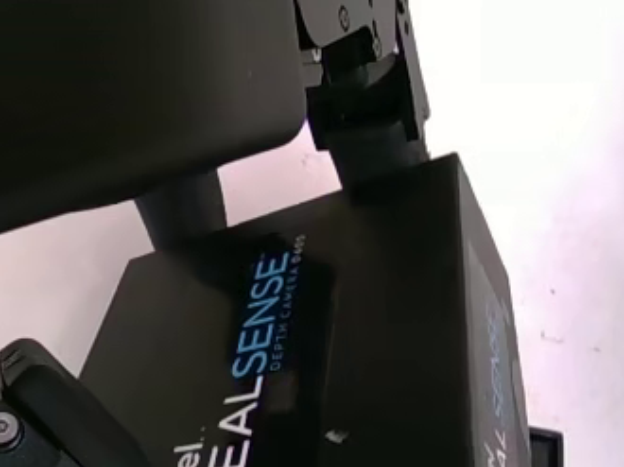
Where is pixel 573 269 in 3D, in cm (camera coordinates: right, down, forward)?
(8.6, 1.2, 25.5)

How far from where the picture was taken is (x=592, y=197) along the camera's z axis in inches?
10.62

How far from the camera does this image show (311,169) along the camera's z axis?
27.1 cm

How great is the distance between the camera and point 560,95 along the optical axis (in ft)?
0.974

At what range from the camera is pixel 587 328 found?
0.245 m

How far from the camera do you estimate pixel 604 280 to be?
0.253 metres

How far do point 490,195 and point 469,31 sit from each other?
8.1 centimetres

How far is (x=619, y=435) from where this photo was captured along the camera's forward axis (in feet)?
0.757

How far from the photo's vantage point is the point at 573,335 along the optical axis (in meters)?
0.244

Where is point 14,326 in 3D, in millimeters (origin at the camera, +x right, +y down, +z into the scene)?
(-99, 30, 236)

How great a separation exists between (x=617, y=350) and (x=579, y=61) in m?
0.122

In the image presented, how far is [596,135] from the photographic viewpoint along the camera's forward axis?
285 millimetres

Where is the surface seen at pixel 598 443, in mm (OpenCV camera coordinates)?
(86, 64, 230)

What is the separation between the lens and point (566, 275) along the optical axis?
253mm
